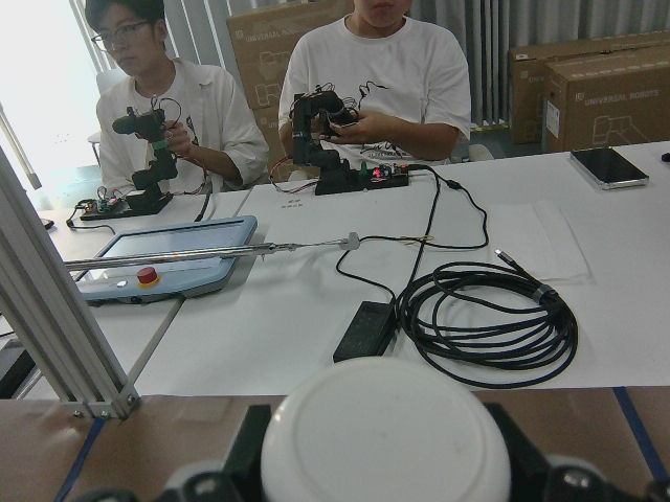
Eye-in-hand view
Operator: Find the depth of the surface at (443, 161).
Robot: 1363 mm
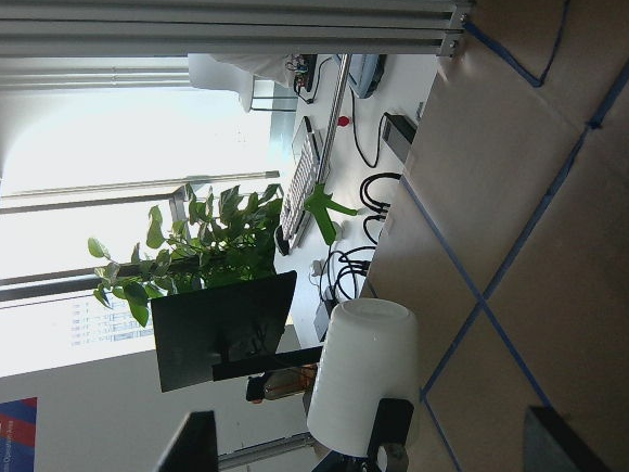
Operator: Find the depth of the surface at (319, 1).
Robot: 493 mm
